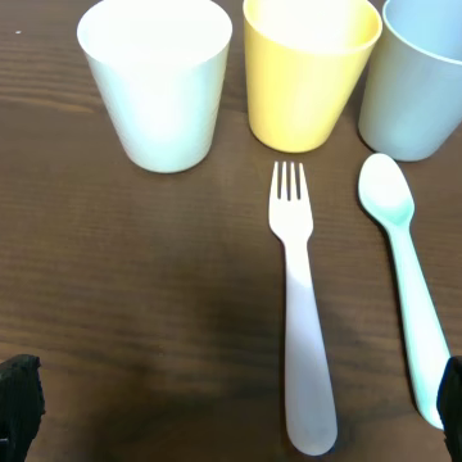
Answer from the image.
### How far forward along the approach axis does the white fork at (x=307, y=385) sit relative to the gripper's fingertips? [centimetres] Digits only.
7.1

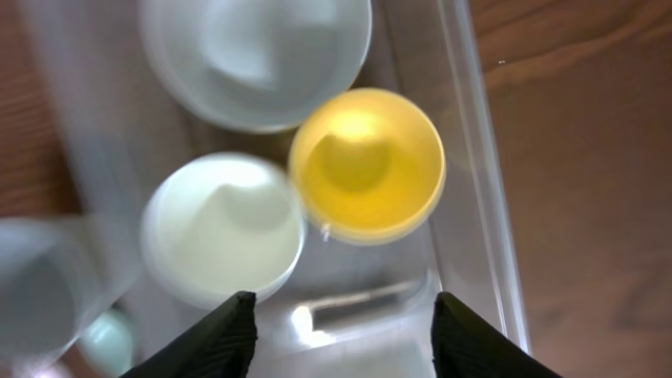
### How far forward along the approach axis does the white bowl at (x=255, y=58) sit relative to the gripper's fingertips? [centimetres] Digits only.
18.0

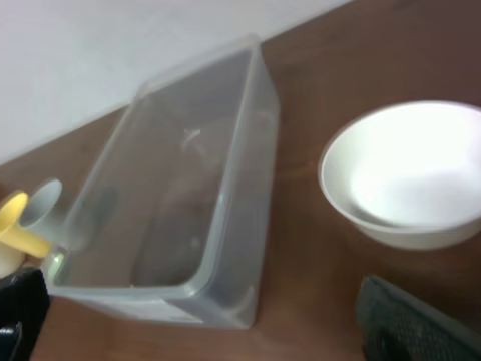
### How far forward along the approach axis does the white bowl at (x=419, y=169) sit relative to the gripper's fingertips? [centimetres] Digits only.
17.2

